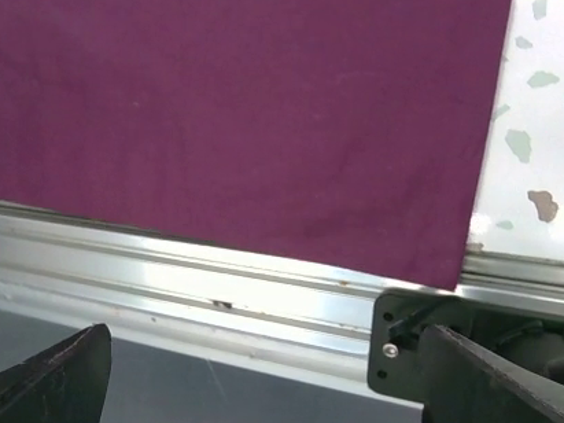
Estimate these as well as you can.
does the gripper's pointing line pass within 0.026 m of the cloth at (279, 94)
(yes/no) No
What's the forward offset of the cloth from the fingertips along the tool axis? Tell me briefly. Roughly 0.212 m ahead of the tips.
